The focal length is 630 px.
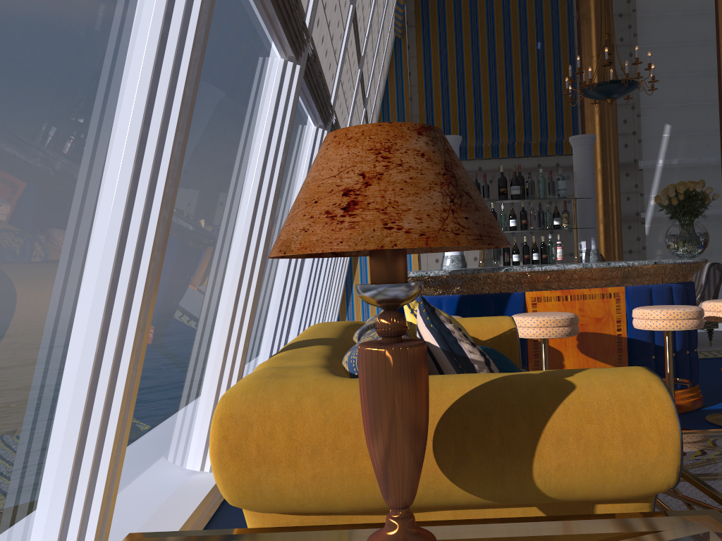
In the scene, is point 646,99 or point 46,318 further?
point 46,318

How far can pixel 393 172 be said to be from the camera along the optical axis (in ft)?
3.29

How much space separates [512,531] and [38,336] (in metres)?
18.0

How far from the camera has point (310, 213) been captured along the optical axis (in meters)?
1.02

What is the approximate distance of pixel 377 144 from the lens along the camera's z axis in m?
1.03

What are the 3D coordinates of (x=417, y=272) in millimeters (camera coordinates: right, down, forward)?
(279, -27, 4092)

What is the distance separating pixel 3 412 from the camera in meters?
17.7

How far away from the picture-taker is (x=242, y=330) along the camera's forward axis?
10.5 feet

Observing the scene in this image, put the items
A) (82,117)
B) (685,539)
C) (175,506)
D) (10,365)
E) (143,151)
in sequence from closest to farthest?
(143,151), (175,506), (685,539), (10,365), (82,117)

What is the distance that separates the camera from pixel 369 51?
6.96m

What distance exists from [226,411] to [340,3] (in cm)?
353

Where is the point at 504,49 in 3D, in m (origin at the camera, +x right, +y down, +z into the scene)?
(2.18, -3.83, 10.51)

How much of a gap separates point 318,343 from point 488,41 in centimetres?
969

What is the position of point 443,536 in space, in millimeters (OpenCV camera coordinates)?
(376, 1417, 3416)

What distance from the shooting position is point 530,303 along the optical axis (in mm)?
4074

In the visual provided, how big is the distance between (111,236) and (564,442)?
1241 millimetres

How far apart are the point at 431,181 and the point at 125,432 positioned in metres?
1.21

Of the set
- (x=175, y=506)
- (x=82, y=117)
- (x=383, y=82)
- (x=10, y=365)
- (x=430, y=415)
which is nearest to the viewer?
(x=430, y=415)

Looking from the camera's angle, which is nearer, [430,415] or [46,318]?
[430,415]

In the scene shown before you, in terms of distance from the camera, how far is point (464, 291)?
161 inches

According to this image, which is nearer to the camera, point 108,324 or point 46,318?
point 108,324

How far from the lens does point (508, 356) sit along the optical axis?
279 centimetres

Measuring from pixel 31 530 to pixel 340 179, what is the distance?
2268mm
